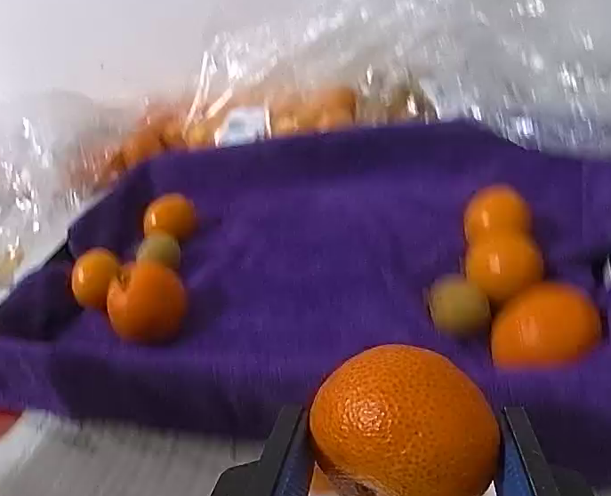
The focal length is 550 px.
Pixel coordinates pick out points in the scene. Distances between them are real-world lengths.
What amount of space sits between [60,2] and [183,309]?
49.8 cm

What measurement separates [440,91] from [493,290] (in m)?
0.19

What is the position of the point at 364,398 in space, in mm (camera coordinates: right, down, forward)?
(11, 30, 104)

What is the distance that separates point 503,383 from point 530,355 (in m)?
0.02

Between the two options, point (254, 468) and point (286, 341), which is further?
point (286, 341)

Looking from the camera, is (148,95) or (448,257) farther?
(148,95)

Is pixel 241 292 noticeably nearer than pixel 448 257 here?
No

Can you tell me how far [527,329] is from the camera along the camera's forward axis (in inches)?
6.58

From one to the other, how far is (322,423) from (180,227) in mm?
259

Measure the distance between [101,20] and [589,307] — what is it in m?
0.59

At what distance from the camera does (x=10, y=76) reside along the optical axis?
2.139 ft

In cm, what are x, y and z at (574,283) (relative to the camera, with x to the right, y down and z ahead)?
(11.0, 1.4, 20.6)

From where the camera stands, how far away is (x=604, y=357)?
0.477 feet

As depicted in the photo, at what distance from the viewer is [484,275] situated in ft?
0.70

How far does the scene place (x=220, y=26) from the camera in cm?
47.3

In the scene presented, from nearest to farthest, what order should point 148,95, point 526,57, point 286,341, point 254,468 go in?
point 254,468, point 286,341, point 526,57, point 148,95

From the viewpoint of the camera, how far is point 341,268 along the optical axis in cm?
28.1

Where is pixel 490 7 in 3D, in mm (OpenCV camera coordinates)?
(119, -166, 331)

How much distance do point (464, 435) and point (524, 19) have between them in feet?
1.01

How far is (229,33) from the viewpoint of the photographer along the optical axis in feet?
1.56

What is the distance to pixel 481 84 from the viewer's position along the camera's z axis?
12.53 inches

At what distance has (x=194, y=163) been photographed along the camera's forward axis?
0.40 meters

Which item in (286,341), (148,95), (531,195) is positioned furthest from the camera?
(148,95)
